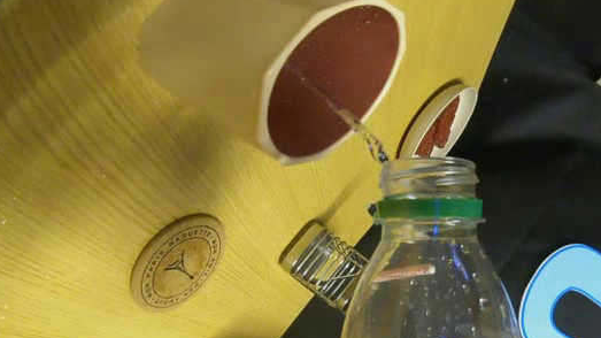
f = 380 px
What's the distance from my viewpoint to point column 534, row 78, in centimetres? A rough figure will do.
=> 85 cm
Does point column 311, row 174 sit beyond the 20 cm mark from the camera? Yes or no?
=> yes
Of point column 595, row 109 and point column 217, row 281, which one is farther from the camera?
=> point column 595, row 109
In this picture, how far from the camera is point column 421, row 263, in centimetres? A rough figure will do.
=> 9 cm
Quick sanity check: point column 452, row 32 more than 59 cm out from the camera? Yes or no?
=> no
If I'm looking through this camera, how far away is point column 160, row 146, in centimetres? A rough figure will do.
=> 22 cm
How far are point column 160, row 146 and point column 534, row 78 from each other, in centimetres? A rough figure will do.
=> 97 cm
